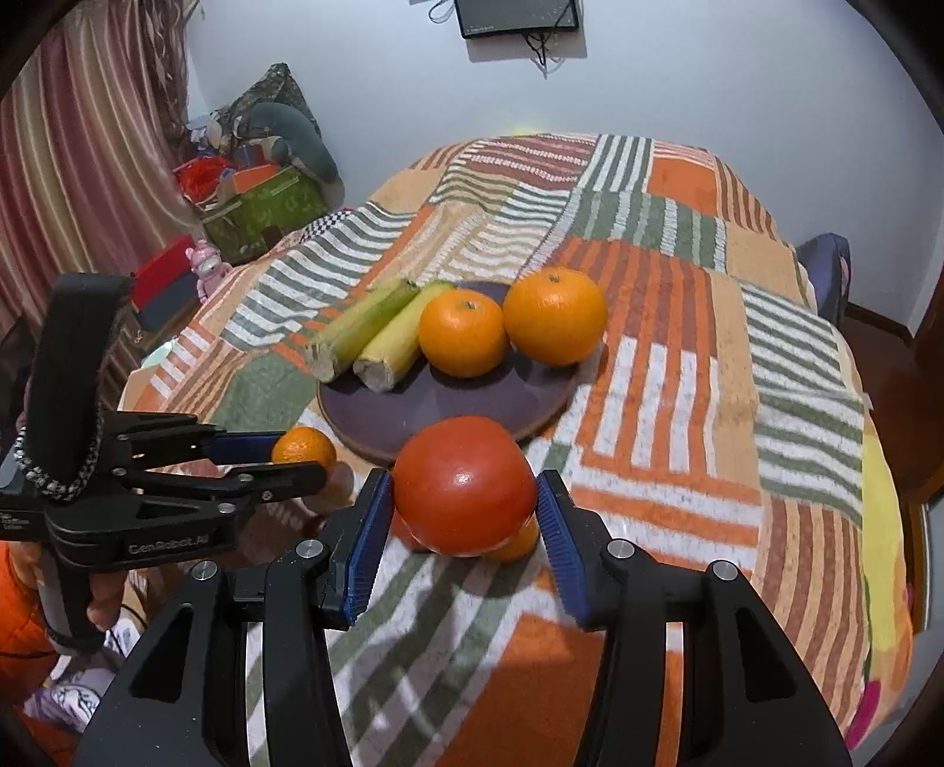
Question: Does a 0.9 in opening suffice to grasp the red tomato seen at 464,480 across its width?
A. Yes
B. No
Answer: B. No

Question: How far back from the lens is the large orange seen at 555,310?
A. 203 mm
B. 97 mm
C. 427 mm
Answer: A. 203 mm

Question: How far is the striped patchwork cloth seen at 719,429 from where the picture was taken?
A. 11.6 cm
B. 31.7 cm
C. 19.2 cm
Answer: C. 19.2 cm

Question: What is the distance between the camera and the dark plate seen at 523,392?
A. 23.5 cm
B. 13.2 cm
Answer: A. 23.5 cm

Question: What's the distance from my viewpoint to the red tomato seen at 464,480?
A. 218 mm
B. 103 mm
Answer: B. 103 mm

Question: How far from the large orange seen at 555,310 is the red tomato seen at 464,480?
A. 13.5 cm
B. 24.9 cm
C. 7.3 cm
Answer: A. 13.5 cm

